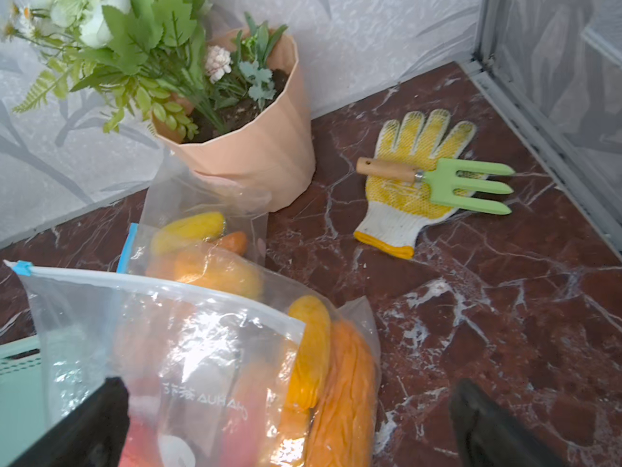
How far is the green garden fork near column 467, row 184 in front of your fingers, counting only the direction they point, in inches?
Moving straight along its axis, the tool tip reaches the level of the green garden fork near column 467, row 184 after 12.6 inches.

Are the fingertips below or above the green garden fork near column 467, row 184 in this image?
In the image, the fingertips are below the green garden fork near column 467, row 184.

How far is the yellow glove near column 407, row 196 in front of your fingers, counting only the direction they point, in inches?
Moving straight along its axis, the tool tip reaches the level of the yellow glove near column 407, row 196 after 13.1 inches.

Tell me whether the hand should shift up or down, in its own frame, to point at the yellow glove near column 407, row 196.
For pointing at the yellow glove near column 407, row 196, the required vertical shift in the gripper's own frame is down.

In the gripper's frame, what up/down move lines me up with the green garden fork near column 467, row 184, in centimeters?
For the arm to point straight at the green garden fork near column 467, row 184, its up/down shift in the tool frame is 7.1 centimeters down.

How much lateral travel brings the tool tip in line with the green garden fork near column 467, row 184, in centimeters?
In the left-right direction, the green garden fork near column 467, row 184 is displaced from the claw by 23.1 centimeters right.

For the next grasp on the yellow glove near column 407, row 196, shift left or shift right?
From the hand's current position, the yellow glove near column 407, row 196 is to the right.

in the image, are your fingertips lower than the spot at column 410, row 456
No.

